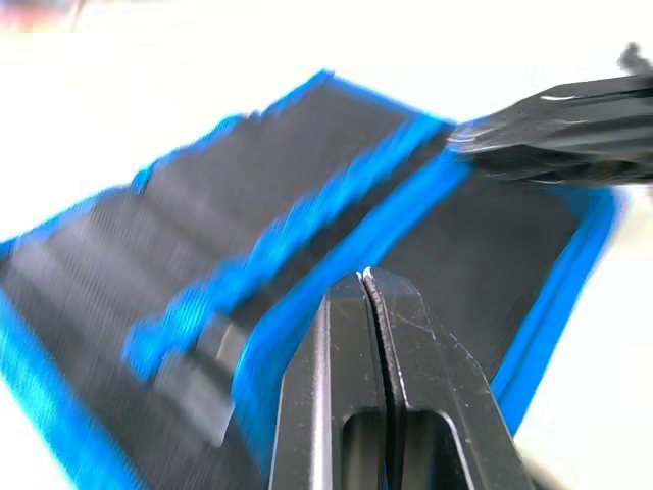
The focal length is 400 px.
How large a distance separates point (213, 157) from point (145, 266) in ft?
0.192

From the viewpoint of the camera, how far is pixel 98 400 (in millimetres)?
101

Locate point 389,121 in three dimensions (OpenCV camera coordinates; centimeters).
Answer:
(2.9, -5.6, 18.2)

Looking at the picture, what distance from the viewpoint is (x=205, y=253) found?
0.131 metres

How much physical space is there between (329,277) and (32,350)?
0.086 metres

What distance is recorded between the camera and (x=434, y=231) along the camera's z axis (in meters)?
0.136

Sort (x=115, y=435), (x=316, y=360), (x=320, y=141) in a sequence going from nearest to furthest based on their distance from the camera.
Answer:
(x=316, y=360)
(x=115, y=435)
(x=320, y=141)

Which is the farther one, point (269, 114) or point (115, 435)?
point (269, 114)

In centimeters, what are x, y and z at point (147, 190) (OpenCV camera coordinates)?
(-6.8, -2.1, 15.2)

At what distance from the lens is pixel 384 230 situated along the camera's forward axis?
0.443 ft

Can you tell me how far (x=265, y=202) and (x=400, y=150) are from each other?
62mm

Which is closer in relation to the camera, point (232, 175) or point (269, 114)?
point (232, 175)

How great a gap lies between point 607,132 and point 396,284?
9.1 cm

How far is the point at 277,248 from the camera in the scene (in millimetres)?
130

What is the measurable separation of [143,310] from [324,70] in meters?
0.176

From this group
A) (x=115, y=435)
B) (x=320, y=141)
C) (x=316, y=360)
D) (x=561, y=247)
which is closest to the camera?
(x=316, y=360)

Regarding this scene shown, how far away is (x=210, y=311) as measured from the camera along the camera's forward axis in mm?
113

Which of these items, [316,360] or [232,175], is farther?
[232,175]

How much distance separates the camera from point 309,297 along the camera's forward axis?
110 mm

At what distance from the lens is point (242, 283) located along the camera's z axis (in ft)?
0.394

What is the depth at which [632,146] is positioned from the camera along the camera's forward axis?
11.9 cm

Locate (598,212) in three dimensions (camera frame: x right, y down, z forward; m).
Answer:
(0.102, -0.012, 0.148)

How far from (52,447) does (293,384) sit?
0.243 ft
